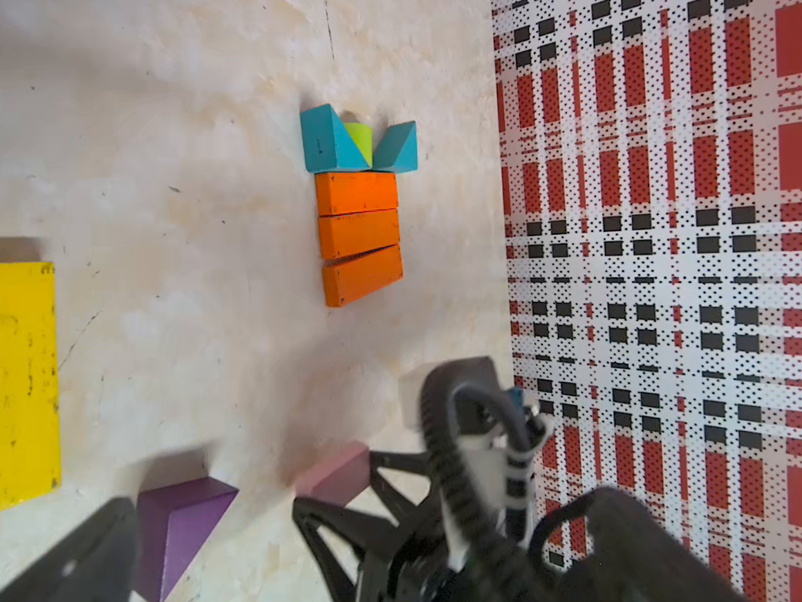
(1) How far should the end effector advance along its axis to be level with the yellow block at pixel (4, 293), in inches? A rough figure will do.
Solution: ~4 in
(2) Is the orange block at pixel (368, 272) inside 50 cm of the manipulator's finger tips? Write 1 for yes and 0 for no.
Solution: 1
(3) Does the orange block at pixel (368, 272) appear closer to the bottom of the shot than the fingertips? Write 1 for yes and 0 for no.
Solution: 0
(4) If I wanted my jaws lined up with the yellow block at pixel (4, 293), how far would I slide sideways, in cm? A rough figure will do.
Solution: 14 cm left
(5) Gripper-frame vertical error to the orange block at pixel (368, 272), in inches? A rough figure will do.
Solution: 3 in down
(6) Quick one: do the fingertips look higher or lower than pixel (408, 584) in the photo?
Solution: higher
